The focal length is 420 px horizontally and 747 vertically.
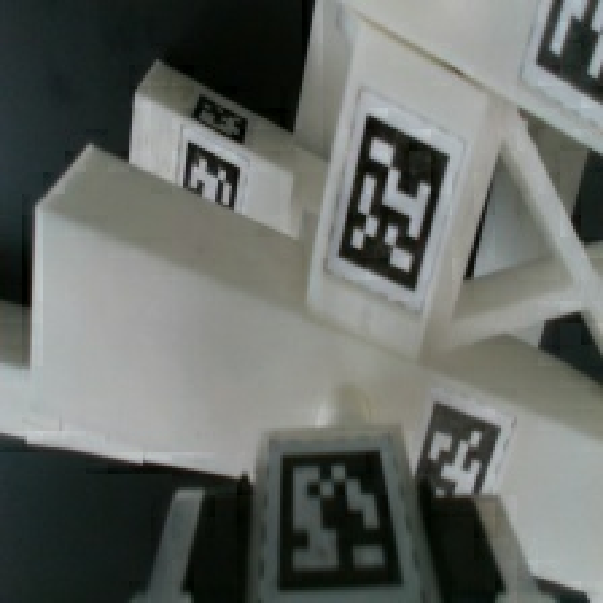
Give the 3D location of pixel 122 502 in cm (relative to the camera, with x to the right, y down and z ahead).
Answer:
(-10.1, 6.4, 23.6)

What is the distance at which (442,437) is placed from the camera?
11.7 centimetres

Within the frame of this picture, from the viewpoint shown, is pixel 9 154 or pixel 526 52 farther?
pixel 9 154

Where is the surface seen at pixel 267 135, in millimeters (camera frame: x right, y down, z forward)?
(-16, -38, 179)

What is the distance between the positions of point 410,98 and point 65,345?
0.085 meters

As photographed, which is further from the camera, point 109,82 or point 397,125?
point 109,82

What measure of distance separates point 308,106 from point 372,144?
0.317ft

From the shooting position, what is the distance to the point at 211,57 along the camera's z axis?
184 mm

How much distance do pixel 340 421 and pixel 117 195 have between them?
63mm

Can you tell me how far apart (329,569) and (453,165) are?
59 millimetres

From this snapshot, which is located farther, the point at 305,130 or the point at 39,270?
the point at 305,130

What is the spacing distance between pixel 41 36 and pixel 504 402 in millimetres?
193

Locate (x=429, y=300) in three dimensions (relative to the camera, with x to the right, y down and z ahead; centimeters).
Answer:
(3.1, 0.0, 10.5)

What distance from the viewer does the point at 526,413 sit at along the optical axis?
0.384ft

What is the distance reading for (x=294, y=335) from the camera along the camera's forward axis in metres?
0.105

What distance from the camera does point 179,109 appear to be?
158mm

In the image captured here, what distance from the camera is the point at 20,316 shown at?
0.657 feet

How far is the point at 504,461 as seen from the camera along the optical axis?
12.0 centimetres

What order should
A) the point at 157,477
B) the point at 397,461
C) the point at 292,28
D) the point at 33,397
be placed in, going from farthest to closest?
1. the point at 157,477
2. the point at 292,28
3. the point at 33,397
4. the point at 397,461

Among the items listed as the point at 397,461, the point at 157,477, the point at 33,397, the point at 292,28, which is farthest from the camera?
the point at 157,477

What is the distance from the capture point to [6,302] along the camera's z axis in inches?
8.01

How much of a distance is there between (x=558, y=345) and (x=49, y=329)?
239 mm

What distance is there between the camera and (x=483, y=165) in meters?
0.100
